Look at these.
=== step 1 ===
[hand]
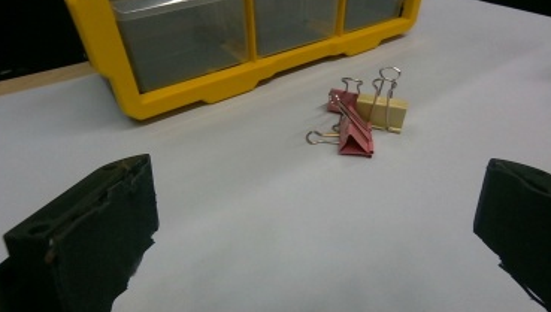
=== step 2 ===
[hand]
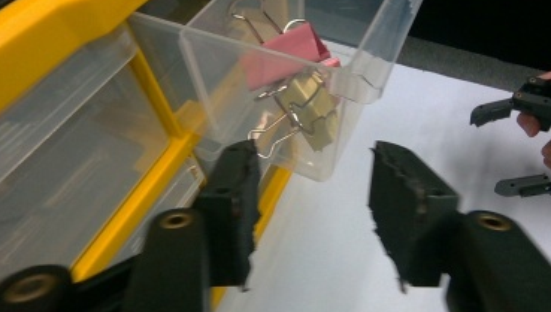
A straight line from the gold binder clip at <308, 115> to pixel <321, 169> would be 0.040 m long.
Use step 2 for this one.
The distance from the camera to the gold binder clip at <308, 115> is 0.134 m.
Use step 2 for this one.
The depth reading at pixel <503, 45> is 1.192 m.
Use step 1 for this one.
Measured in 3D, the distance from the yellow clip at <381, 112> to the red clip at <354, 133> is 0.037 m.
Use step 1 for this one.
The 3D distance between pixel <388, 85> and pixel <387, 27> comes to 0.118 m.
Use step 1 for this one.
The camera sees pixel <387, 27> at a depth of 0.417 m.
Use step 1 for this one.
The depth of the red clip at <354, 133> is 0.257 m.
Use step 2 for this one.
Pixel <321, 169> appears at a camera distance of 0.164 m.
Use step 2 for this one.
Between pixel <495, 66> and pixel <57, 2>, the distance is 1.536 m.
